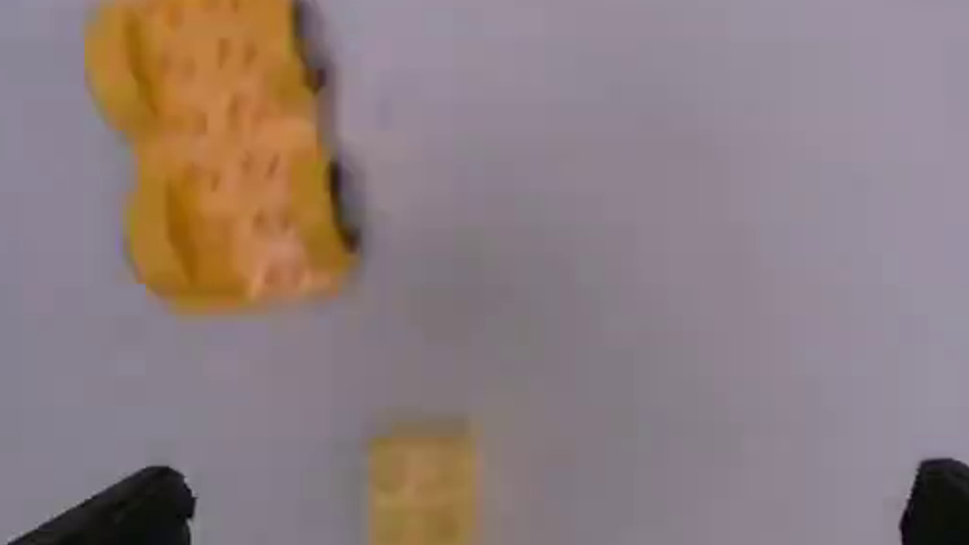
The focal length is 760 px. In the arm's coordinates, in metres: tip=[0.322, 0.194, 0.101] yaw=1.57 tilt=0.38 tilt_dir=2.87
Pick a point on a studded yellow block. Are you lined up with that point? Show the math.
Studded yellow block: at (423, 521)
Where the gripper would land: (505, 306)
Offset right in the picture ≈ -0.026 m
Offset up in the picture ≈ -0.060 m
Picture right, in the arm's axes = (cos(yaw), sin(yaw)) = (cos(1.57), sin(1.57)) = (0.001, 1.000)
Picture up, in the arm's axes = (-sin(yaw), cos(yaw)) = (-1.000, 0.001)
Move = offset right × picture right + offset up × picture up = -0.026 × (0.001, 1.000) + (-0.060) × (-1.000, 0.001) = (0.060, -0.026) m
Target = tip + move = (0.322, 0.194) + (0.060, -0.026) = (0.382, 0.168) m
Length of the move = √(0.060² + (-0.026)²) = 0.065 m
Lined up (within 0.02 m)? 0.065 ≥ 0.02, so no
